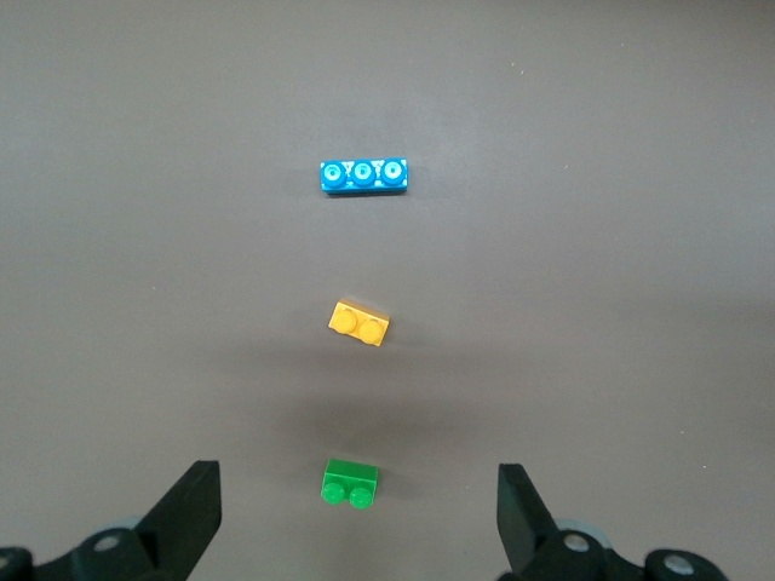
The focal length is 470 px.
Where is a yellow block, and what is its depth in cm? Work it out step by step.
Location: (359, 323)
Endpoints: (333, 312), (386, 333)
Size in the image = √((386 − 333)² + (333 − 312)²) = 57 px
Real size ≈ 6.3 cm
Depth = focal length × real size ÷ size in the image = 470 × 6.3 ÷ 57 = 51.9 cm
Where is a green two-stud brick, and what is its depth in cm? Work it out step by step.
Location: (349, 483)
Endpoints: (322, 479), (377, 488)
Size in the image = √((377 − 322)² + (488 − 479)²) = 56 px
Real size ≈ 6.5 cm
Depth = focal length × real size ÷ size in the image = 470 × 6.5 ÷ 56 = 54.6 cm
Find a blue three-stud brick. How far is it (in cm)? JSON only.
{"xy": [365, 176], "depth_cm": 49.9}
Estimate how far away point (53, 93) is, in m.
0.54
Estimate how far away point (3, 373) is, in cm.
57.5
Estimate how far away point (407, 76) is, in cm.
53.5
